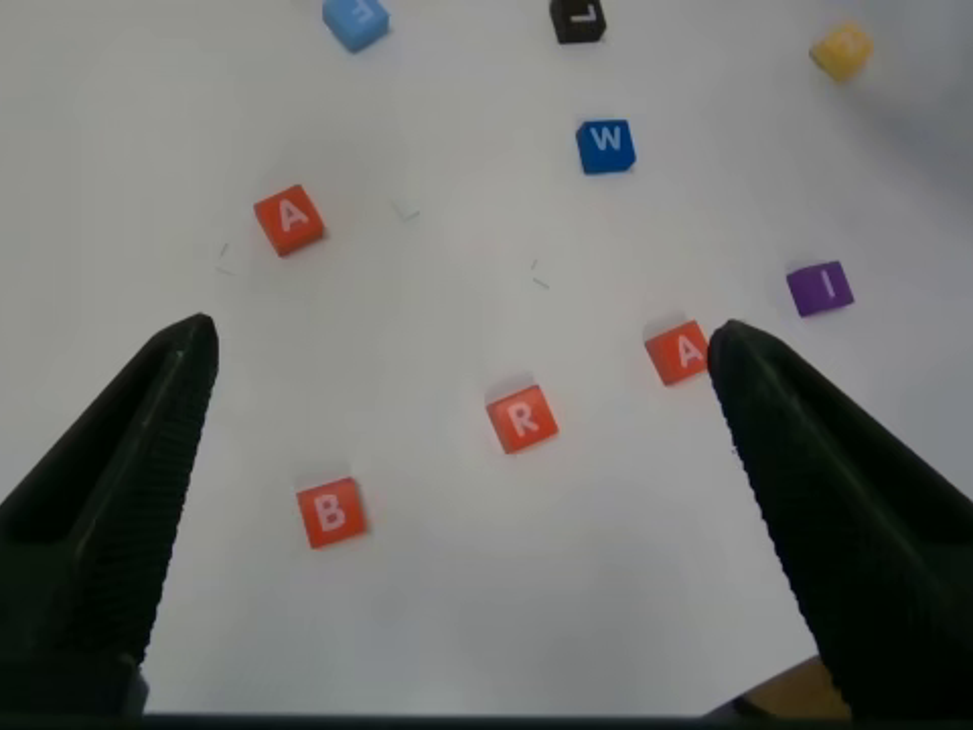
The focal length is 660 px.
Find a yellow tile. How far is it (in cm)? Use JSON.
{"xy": [840, 53], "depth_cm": 45.4}
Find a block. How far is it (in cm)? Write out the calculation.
Pixel: (286, 211)
Opposite edges: (278, 195), (303, 246)
Apparent size = √((303 − 278)² + (246 − 195)²) = 57 px
True size ≈ 3.2 cm
Depth = focal length × true size / apparent size = 660 × 3.2 / 57 = 37.1 cm
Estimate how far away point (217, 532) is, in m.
0.339
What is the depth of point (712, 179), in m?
0.432
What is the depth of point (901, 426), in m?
0.413
